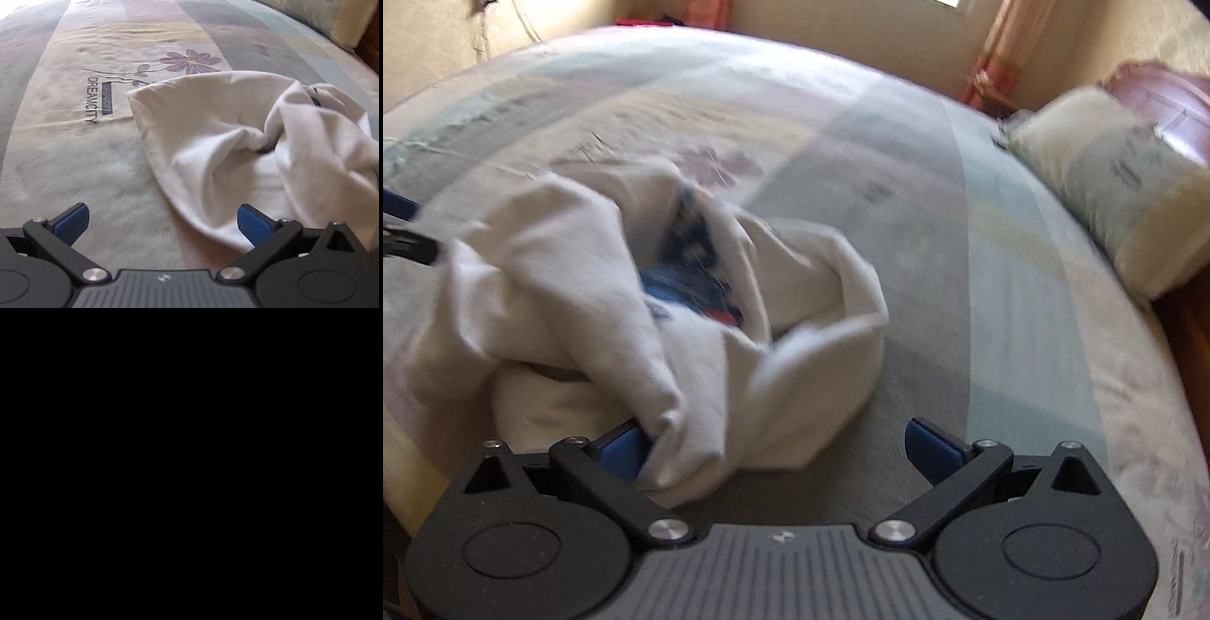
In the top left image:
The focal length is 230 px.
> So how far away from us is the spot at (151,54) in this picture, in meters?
0.385 meters.
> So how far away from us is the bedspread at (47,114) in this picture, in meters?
0.252 meters.
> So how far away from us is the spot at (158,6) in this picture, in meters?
0.592 meters.
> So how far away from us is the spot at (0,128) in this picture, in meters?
0.224 meters.
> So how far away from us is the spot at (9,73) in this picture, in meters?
0.295 meters.
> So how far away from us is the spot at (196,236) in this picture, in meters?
0.194 meters.
